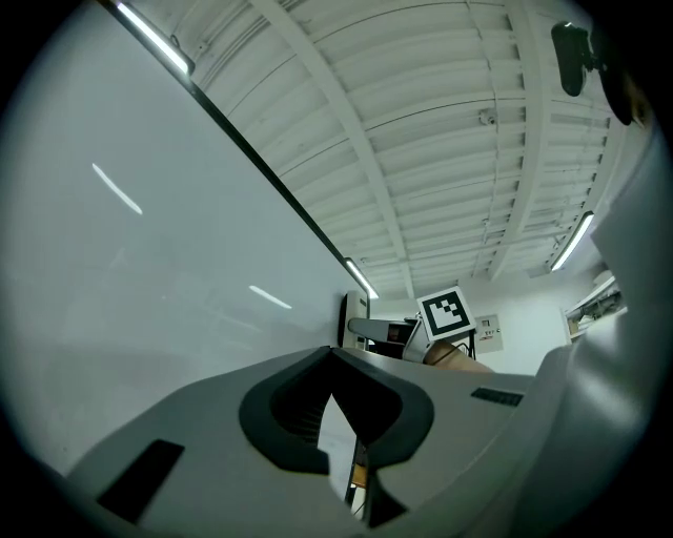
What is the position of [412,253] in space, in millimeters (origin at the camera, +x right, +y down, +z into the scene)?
(1181, -155, 2228)

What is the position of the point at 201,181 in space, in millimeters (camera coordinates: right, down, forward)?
(-157, -99, 144)

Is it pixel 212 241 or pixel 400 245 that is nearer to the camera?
pixel 212 241

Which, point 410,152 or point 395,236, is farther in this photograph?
point 395,236

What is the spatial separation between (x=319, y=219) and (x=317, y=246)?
5.493 feet

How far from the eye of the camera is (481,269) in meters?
2.268

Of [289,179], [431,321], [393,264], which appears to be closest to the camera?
[431,321]

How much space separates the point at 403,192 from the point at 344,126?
840mm

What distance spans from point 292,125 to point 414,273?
276.4cm

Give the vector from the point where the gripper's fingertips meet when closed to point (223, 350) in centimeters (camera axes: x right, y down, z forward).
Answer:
(-12.3, 3.7, 2.5)

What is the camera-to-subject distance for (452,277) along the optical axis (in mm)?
2638

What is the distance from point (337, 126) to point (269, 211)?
50.45 inches

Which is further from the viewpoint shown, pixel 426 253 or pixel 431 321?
pixel 426 253

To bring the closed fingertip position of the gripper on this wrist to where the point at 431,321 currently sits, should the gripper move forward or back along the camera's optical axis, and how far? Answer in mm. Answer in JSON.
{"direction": "forward", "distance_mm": 84}

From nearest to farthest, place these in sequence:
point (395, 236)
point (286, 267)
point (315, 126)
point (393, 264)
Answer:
point (286, 267) < point (315, 126) < point (395, 236) < point (393, 264)

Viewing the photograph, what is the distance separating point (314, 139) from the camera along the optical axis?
1125 millimetres

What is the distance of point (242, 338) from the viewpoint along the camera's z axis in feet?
0.515

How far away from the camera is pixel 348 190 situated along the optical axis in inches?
60.12

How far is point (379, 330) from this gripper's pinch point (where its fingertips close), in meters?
0.161

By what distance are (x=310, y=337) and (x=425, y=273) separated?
2.928 m

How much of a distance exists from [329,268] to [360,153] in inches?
49.32

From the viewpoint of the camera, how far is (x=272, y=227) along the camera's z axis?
9.16 inches

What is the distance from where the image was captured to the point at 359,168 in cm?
131.1

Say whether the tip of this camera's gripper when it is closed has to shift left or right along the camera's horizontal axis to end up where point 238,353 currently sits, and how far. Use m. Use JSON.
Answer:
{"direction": "left", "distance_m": 0.113}

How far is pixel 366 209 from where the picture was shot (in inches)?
66.60

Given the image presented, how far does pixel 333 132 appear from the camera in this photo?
1.069 metres

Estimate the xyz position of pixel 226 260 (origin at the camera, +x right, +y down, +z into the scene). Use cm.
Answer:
(-12.3, -0.5, 16.3)
